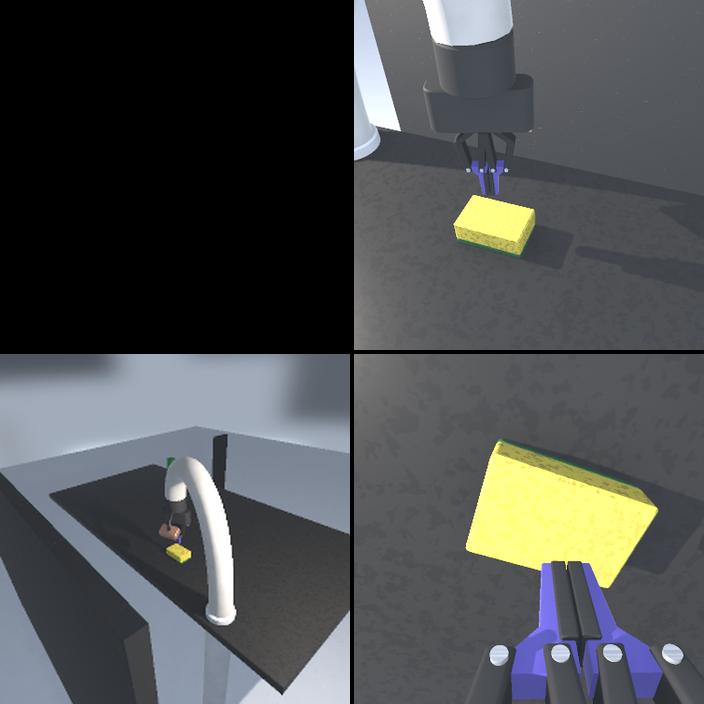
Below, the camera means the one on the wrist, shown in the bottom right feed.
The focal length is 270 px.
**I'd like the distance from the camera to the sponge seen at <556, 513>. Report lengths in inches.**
Around 5.4in

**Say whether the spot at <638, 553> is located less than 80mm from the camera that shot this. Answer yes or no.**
No

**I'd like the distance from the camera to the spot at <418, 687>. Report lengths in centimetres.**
Around 27.3cm

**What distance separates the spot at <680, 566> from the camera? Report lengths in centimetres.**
Around 19.5cm

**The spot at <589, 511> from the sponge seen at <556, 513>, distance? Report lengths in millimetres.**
Around 16mm

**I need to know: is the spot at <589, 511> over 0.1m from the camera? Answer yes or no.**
Yes

